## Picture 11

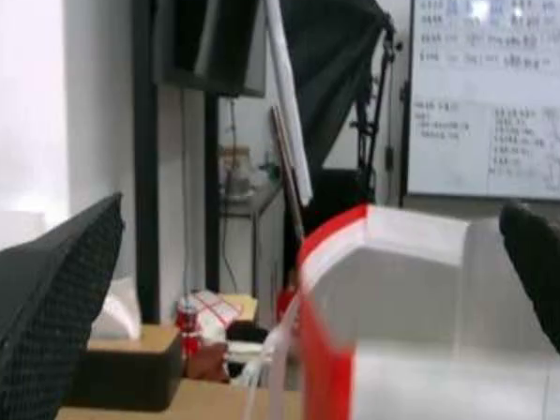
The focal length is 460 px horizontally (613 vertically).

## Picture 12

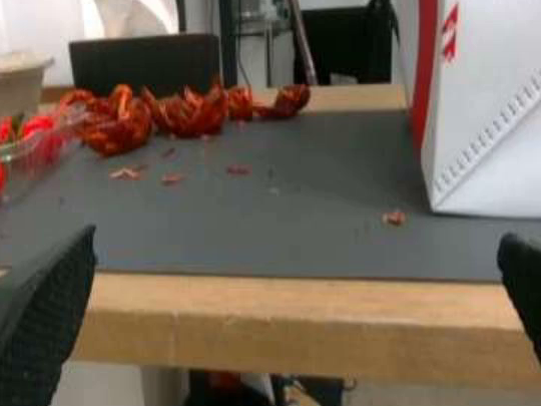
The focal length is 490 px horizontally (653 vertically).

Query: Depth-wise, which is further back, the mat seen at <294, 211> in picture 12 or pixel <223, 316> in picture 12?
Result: mat seen at <294, 211> in picture 12
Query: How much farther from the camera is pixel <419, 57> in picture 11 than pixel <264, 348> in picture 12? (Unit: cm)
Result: 223.9
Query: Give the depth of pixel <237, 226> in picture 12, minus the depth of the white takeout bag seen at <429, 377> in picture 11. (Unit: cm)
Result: 11.2
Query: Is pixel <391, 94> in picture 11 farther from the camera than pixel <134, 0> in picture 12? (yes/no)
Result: yes
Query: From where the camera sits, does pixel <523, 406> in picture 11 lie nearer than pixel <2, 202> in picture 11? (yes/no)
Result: yes
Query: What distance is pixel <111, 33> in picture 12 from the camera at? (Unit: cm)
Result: 81.2
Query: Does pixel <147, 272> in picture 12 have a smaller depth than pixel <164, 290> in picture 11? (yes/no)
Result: yes
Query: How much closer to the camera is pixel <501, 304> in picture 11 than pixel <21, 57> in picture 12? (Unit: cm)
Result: 17.2
